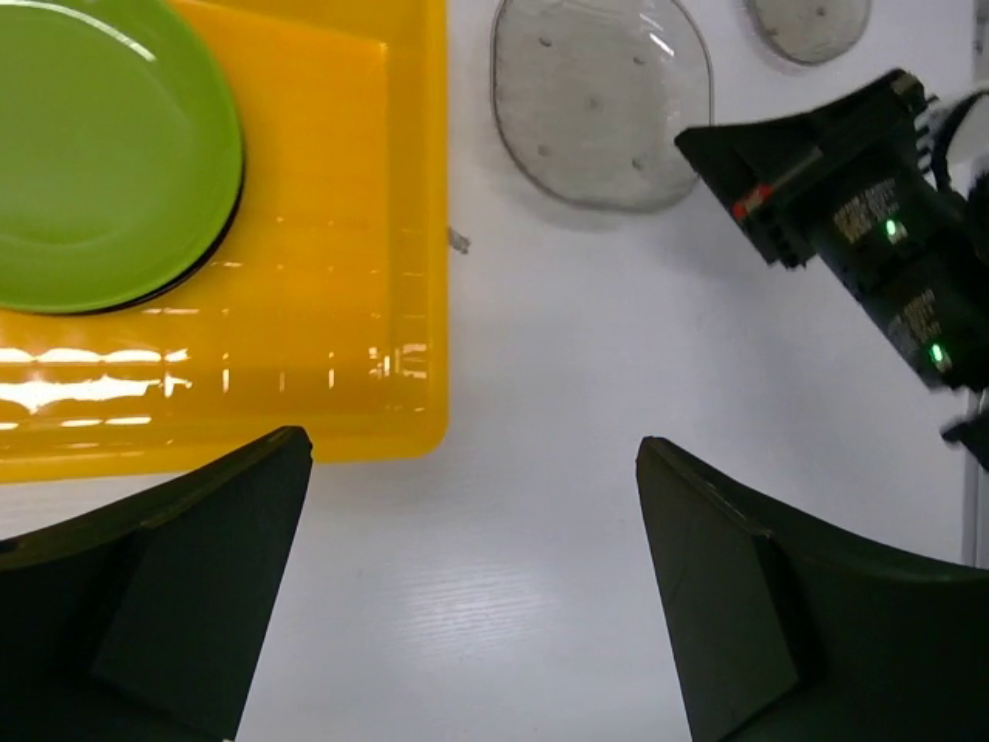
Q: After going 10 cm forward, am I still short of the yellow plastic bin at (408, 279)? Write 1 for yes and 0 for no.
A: 1
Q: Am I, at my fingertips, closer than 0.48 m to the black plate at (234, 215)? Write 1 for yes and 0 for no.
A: 1
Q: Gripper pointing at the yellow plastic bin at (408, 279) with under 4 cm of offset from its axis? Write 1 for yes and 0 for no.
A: 0
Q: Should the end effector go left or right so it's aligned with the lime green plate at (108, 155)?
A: Left
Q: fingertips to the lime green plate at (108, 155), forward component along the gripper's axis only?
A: 16.4 cm
